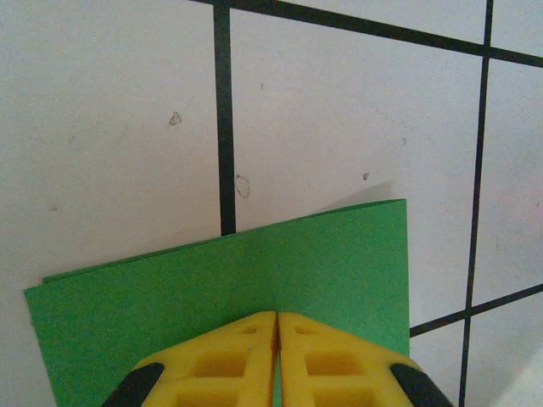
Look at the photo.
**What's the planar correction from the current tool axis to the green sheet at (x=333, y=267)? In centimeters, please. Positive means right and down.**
(1.7, -1.3)

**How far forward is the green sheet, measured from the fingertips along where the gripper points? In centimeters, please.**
1.0

